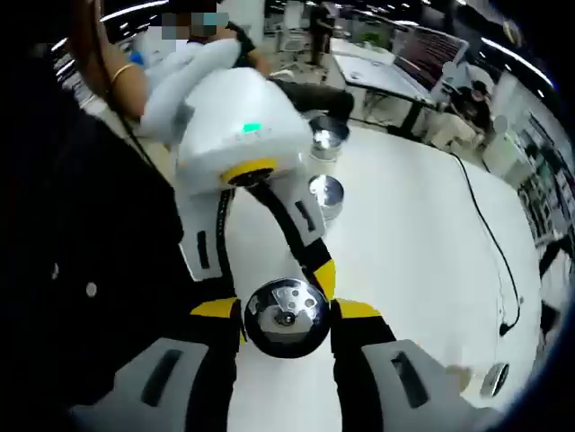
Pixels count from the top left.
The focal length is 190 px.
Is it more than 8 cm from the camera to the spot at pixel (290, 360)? yes
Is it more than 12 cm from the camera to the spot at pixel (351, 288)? yes
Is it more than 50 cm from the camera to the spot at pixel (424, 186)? no
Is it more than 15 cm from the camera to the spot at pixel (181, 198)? no
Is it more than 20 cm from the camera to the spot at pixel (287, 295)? no
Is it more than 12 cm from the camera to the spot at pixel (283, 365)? yes
